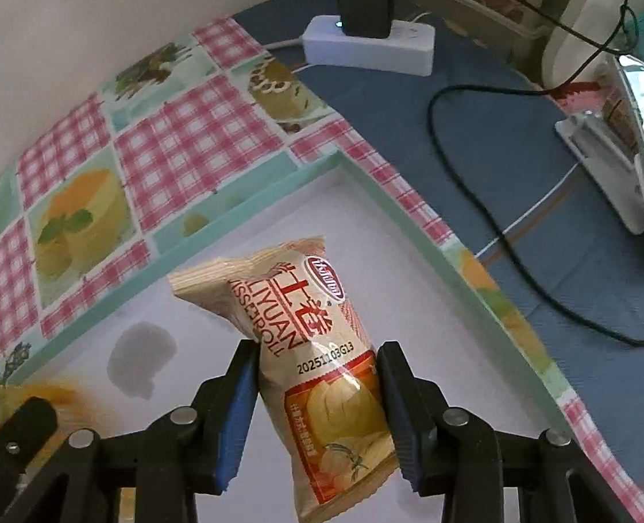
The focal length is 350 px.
<question>Depth reading at the point at pixel <331, 368>? Write numbers in words.</question>
<answer>Four inches.</answer>
<question>Of the two, the power strip at pixel <367, 50> and the spot at pixel <508, 375>, which is closest to the camera?</question>
<answer>The spot at pixel <508, 375>.</answer>
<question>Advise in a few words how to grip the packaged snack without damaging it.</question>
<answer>Squeeze gently to avoid crushing it</answer>
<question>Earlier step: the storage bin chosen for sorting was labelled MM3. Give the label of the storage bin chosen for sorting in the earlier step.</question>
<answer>Bin MM3</answer>
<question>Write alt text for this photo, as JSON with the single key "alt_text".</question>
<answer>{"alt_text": "A black robotic gripper holds a wrapped snack above a tray with a pink gingham and food-picture border."}</answer>
<question>Give me the depth of the spot at pixel <344, 192>. Write numbers in words.</question>
<answer>Eight inches.</answer>
<question>I want to know how far the spot at pixel <323, 116> is from the point at pixel <331, 368>. Write numbers in words.</question>
<answer>Eight inches.</answer>
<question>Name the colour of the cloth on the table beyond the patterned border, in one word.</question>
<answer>Blue</answer>
